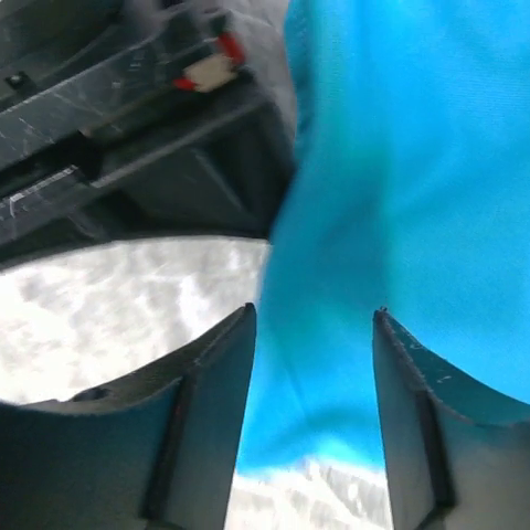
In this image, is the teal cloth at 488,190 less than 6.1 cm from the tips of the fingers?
No.

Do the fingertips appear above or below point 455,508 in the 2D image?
Above.

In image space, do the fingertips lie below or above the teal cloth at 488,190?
Below.

